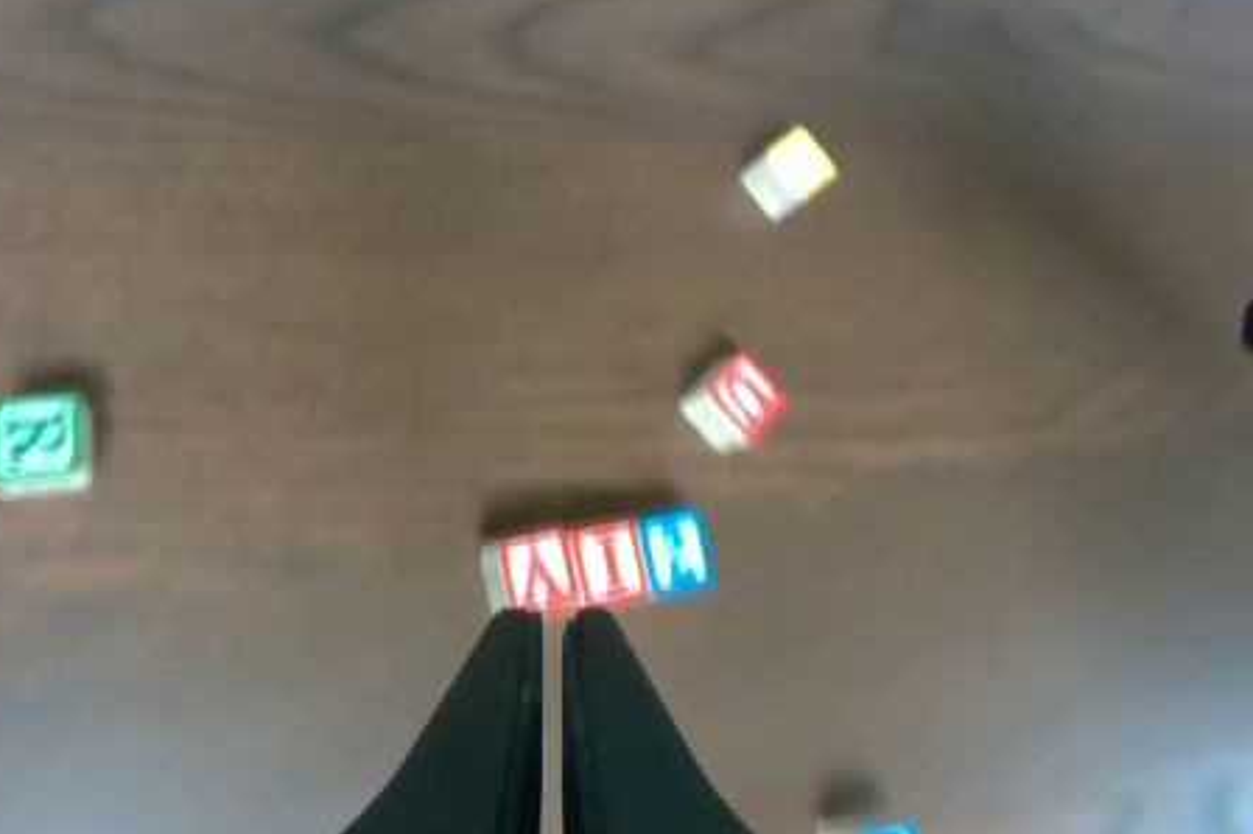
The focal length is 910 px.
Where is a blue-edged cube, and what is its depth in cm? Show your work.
Pixel: (672, 533)
Opposite edges: (667, 509), (686, 594)
Apparent span = √((686 - 667)² + (594 - 509)²) = 87 px
Real span ≈ 3.6 cm
Distance from the camera = focal length · real span / apparent span = 910 · 3.6 / 87 = 37.7 cm
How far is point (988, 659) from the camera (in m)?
0.453
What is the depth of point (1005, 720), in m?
0.446
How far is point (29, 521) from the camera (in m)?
0.336
